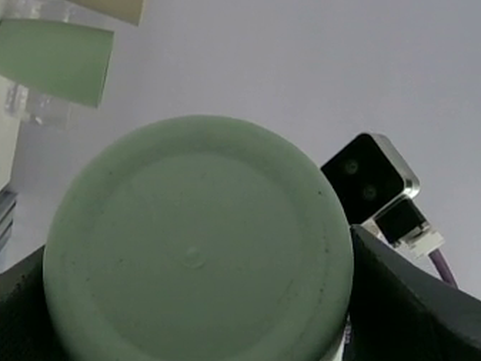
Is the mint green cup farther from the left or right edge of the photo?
right
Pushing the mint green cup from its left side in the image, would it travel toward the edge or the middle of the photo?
the middle
